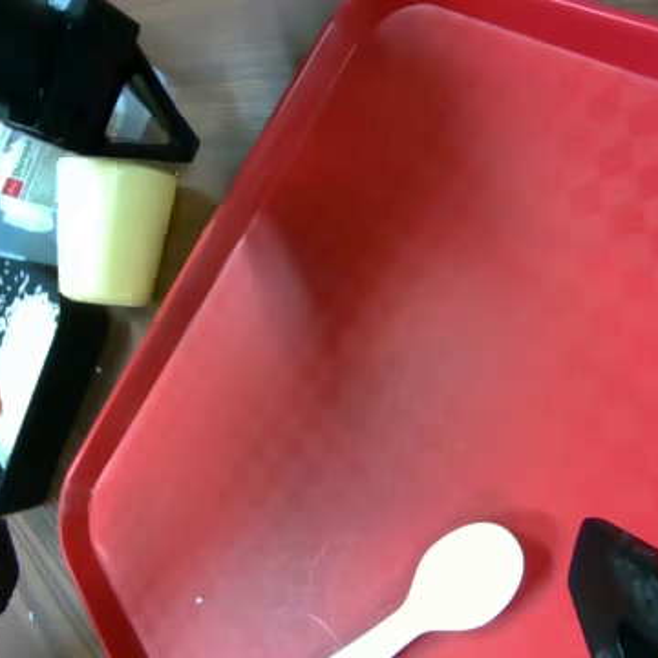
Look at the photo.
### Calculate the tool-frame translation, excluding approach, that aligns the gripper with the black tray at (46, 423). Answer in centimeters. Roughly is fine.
left 17, then down 16

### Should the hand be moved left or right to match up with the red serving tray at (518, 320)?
right

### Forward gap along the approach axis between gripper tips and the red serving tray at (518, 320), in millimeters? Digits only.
149

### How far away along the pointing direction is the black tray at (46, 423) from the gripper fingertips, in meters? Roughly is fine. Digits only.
0.28

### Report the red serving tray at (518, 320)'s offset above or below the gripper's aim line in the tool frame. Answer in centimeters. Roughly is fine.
down 3

